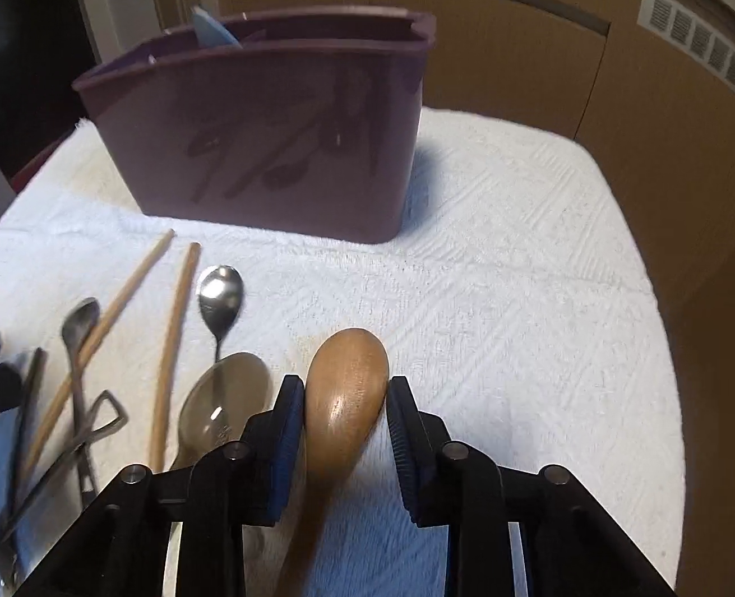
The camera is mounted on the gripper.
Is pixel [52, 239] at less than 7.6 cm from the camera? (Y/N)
N
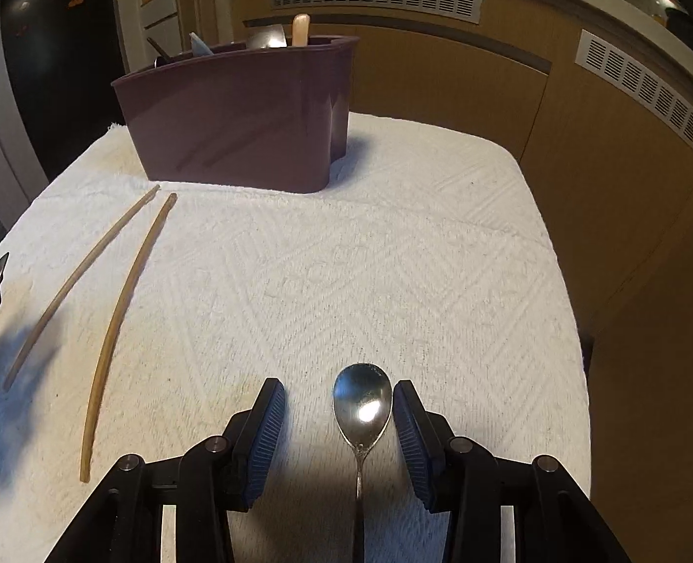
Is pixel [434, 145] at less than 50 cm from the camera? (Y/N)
Y
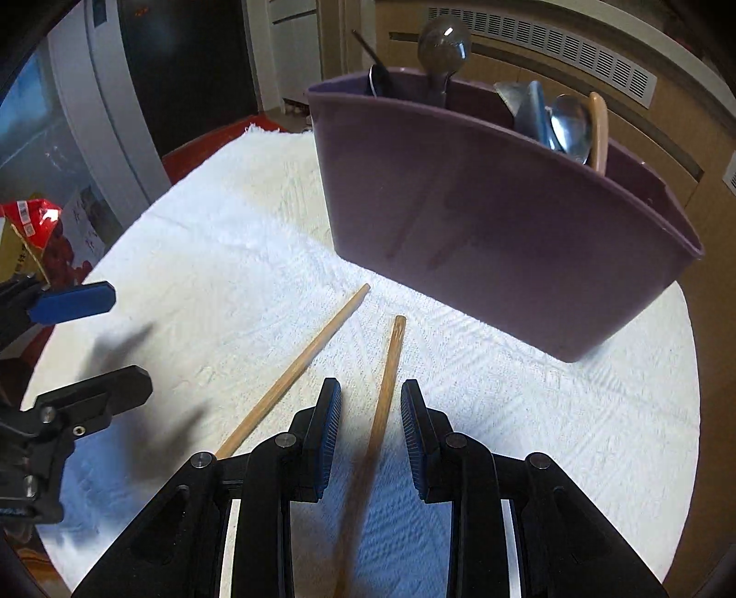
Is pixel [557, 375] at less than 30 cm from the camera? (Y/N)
Y
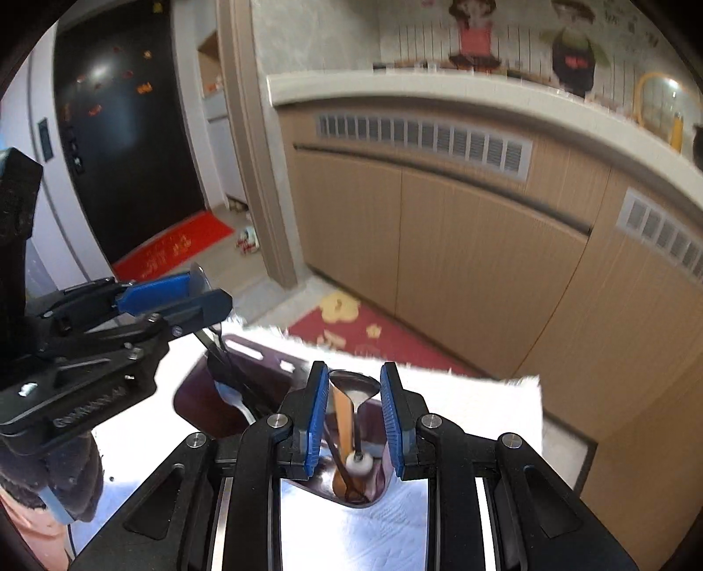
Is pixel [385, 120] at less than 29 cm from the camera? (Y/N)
N
